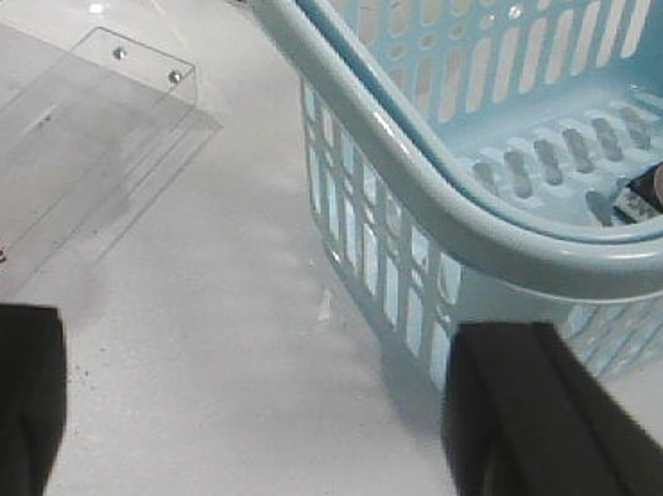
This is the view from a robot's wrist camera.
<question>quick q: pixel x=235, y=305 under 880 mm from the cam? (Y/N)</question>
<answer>Y</answer>
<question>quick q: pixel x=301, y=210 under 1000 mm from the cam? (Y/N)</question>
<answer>Y</answer>
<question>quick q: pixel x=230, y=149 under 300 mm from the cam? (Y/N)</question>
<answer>N</answer>
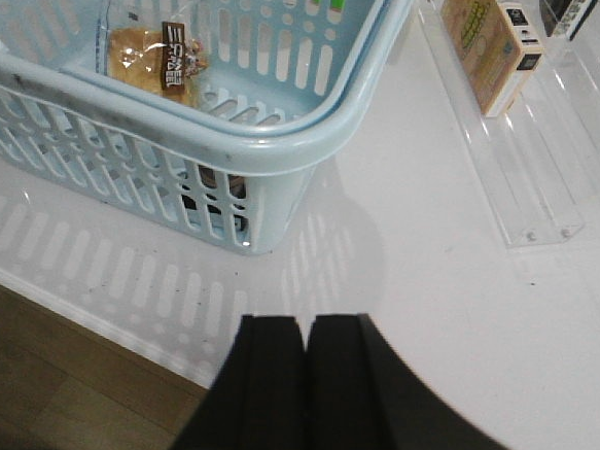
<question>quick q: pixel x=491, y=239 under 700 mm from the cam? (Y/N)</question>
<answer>Y</answer>
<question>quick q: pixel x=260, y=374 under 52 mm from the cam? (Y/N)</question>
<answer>N</answer>
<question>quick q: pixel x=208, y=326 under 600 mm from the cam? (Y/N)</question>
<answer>Y</answer>
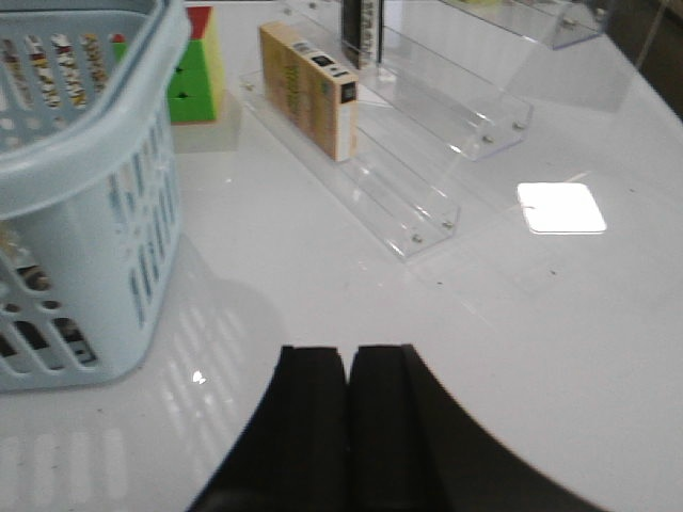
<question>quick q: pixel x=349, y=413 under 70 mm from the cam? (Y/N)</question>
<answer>N</answer>
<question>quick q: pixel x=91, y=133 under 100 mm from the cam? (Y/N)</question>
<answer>N</answer>
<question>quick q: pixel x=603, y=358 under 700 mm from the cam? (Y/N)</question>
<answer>Y</answer>
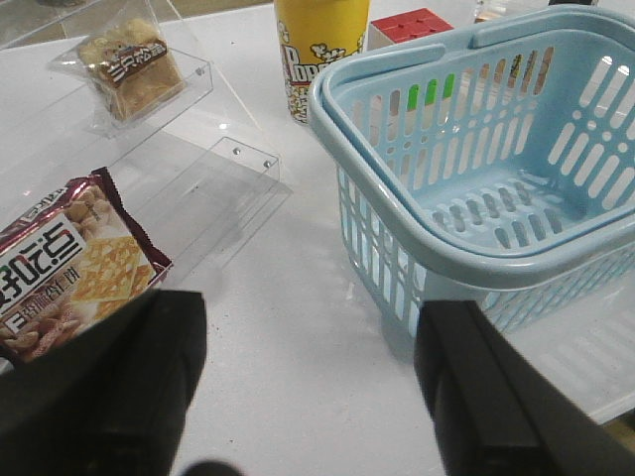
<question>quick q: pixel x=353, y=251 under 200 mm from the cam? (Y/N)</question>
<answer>N</answer>
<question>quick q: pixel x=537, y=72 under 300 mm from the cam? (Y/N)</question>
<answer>N</answer>
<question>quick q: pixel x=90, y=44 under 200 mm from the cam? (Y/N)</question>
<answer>N</answer>
